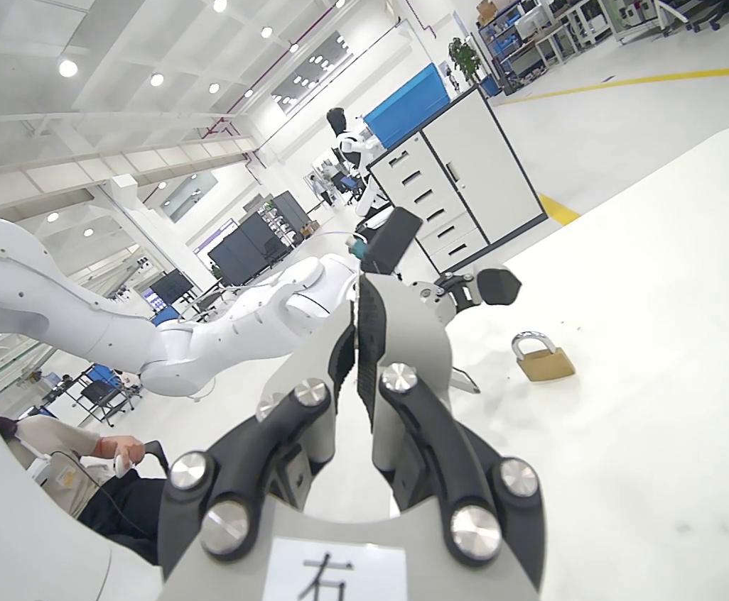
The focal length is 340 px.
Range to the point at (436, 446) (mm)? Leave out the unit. 85
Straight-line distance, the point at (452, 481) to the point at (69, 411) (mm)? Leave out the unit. 7225
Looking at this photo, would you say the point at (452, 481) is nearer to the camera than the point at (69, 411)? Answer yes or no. yes
